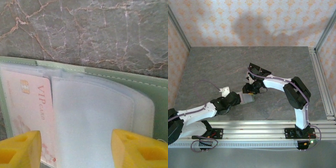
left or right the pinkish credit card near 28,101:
left
